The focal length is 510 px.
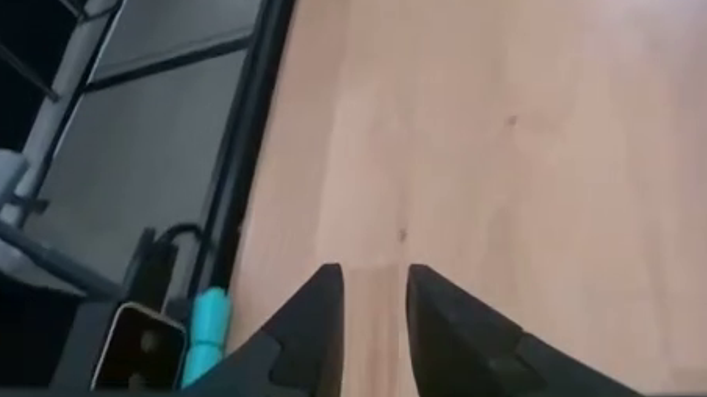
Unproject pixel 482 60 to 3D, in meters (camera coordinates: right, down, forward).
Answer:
(0.067, -0.073, 0.274)

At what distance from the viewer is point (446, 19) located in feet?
0.99

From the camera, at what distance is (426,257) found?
22.5 cm

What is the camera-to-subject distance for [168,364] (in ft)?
0.73

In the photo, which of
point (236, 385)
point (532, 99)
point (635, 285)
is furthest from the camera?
point (532, 99)

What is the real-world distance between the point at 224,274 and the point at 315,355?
0.667ft

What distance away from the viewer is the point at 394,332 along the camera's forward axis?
0.695 ft

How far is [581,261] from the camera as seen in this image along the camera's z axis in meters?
0.20

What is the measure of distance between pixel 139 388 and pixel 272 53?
8.77 inches

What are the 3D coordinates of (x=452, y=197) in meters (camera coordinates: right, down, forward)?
(0.045, 0.000, 0.238)

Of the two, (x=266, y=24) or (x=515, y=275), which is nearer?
(x=515, y=275)

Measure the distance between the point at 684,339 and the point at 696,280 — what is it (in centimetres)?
2.3

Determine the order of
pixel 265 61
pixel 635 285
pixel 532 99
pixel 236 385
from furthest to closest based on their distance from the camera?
pixel 265 61 > pixel 532 99 > pixel 635 285 > pixel 236 385

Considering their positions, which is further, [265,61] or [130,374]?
[265,61]

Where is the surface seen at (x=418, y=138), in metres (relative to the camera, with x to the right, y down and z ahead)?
(0.033, -0.030, 0.263)

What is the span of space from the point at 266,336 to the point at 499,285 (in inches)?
6.09

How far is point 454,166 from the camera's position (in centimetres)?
24.6

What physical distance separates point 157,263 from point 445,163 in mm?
149

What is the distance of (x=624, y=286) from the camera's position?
19.3 cm

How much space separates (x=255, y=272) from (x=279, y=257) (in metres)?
0.01

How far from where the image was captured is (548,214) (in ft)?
0.71

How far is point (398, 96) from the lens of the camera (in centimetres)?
28.3

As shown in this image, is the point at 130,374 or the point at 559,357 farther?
the point at 130,374
